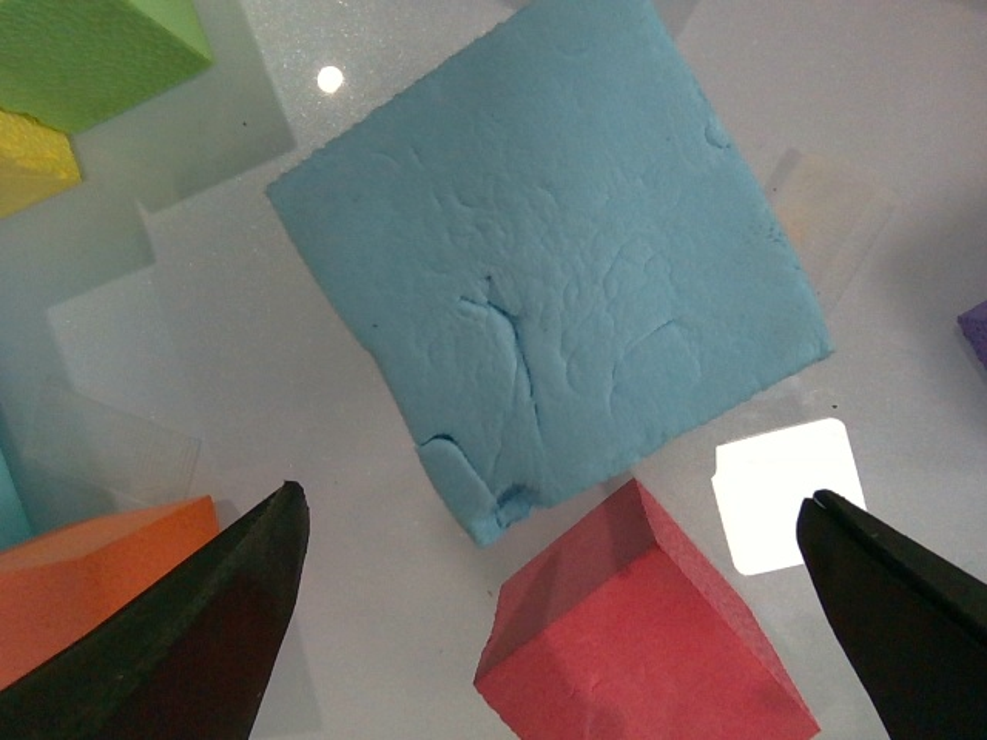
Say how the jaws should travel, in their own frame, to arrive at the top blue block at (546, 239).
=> left 1 millimeter, then up 43 millimeters, then forward 7 millimeters
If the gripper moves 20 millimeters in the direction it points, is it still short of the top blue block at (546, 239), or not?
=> no
